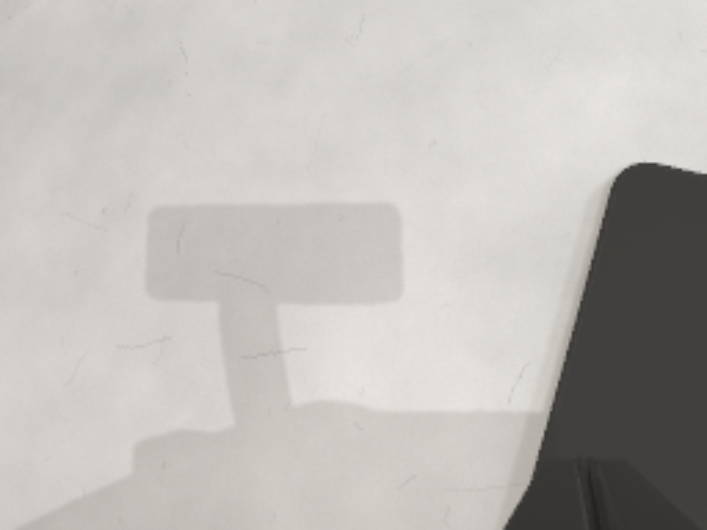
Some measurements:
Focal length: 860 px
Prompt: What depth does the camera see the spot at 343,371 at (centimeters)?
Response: Estimated at 24.9 centimeters.

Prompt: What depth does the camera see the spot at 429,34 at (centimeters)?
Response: Estimated at 27.4 centimeters.

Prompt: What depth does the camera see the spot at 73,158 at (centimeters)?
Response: Estimated at 30.3 centimeters.

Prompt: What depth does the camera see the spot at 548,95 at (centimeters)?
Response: Estimated at 25.5 centimeters.

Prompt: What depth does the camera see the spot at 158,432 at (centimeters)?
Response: Estimated at 26.2 centimeters.

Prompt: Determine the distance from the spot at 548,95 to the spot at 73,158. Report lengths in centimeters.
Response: About 17.1 centimeters, straight-line.

